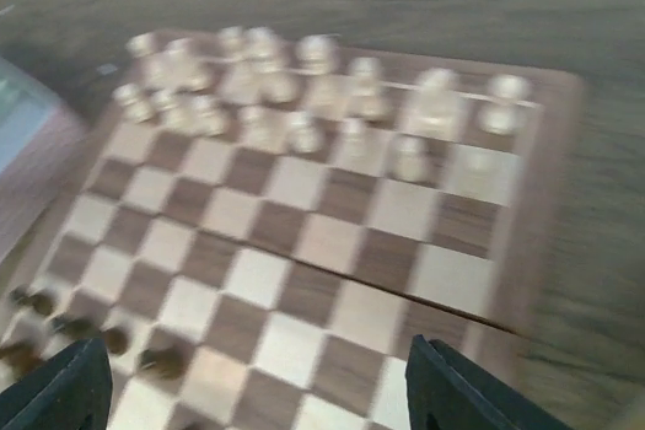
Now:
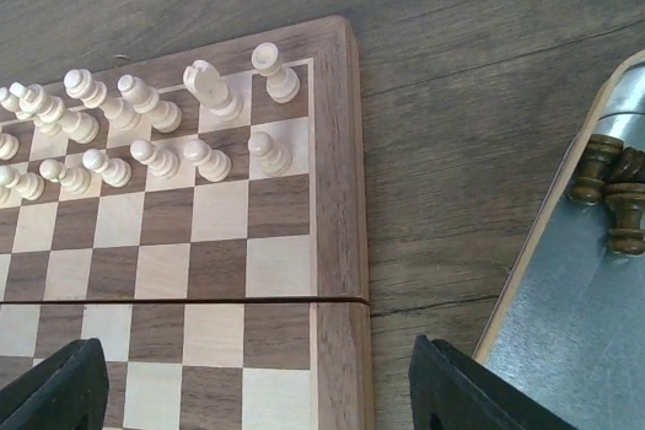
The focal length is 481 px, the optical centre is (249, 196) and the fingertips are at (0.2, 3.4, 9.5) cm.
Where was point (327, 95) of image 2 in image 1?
[542, 142]
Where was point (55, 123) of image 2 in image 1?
[261, 74]
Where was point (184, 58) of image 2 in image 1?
[398, 59]
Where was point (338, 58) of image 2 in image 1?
[563, 113]
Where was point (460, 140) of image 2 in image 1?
out of view
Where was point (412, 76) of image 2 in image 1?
[618, 152]
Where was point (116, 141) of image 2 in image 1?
[315, 111]
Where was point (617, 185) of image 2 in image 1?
out of view
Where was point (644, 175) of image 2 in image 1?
out of view
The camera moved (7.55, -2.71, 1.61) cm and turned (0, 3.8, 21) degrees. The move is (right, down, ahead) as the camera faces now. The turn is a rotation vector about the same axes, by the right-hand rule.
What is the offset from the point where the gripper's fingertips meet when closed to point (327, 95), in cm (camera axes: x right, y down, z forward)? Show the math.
In image 1: (542, 142)
Lens distortion: small
Corrected for the turn = (542, 142) rotated by (0, -3.8, -21) degrees = (464, 52)
Disparity in x = 464 - 327 = 137 px
Pixels from centre = 464 - 249 = 215 px
Depth = (focal length × move right - pixels from centre × move ahead) / disparity = (481 × 7.55 - 215 × 1.61) / 137 = (3631.55 - 346.15) / 137 = 3285.4 / 137 = 24.0 cm
Right of the camera = (x - centre x) × depth / focal length = (327 - 249) × 24.0 / 481 = 3.9 cm
Down from the camera = (y - centre y) × depth / focal length = (95 - 196) × 24.0 / 481 = -5.0 cm
Offset = (right, down, depth) - fingertips = (3.9, -5.0, 24.0) - (0.2, 3.4, 9.5) = (3.7, -8.4, 14.5) cm
If I closed now, would that point be between the fingertips? no
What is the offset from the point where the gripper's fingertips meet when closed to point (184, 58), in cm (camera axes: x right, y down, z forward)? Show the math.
In image 1: (398, 59)
Lens distortion: small
Corrected for the turn = (398, 59) rotated by (0, -3.8, -21) degrees = (307, 23)
Disparity in x = 307 - 184 = 123 px
Pixels from centre = 307 - 249 = 58 px
Depth = (focal length × move right - pixels from centre × move ahead) / disparity = (481 × 7.55 - 58 × 1.61) / 123 = (3631.55 - 93.38) / 123 = 3538.17 / 123 = 28.8 cm
Right of the camera = (x - centre x) × depth / focal length = (184 - 249) × 28.8 / 481 = -3.9 cm
Down from the camera = (y - centre y) × depth / focal length = (58 - 196) × 28.8 / 481 = -8.3 cm
Offset = (right, down, depth) - fingertips = (-3.9, -8.3, 28.8) - (0.2, 3.4, 9.5) = (-4.1, -11.7, 19.3) cm
If I closed now, would that point be between the fingertips? no
